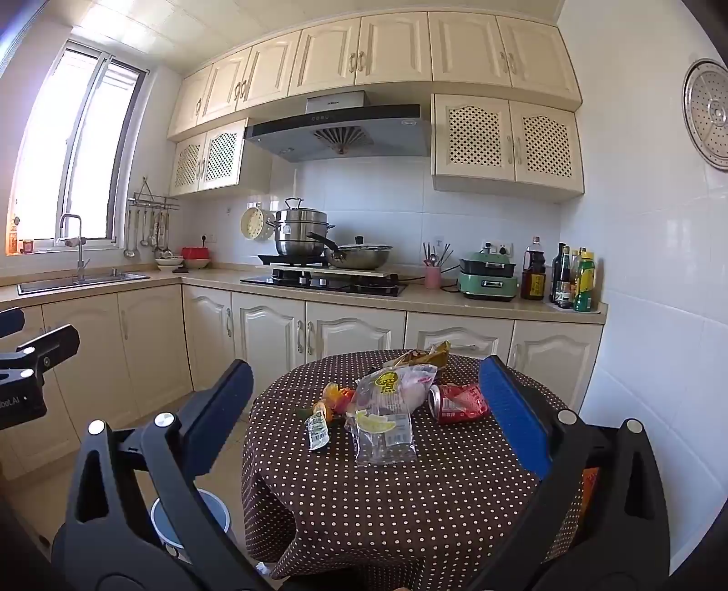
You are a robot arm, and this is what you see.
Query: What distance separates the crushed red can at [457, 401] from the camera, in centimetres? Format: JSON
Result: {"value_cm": 37.6}
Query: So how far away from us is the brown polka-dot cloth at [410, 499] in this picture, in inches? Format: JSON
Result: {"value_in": 9.1}
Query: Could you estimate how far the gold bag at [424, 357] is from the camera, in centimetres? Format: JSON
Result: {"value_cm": 48.7}
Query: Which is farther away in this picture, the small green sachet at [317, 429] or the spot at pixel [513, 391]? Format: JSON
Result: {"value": "small green sachet at [317, 429]"}
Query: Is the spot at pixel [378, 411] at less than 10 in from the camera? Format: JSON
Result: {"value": false}
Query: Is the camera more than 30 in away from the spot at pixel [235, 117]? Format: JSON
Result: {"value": true}
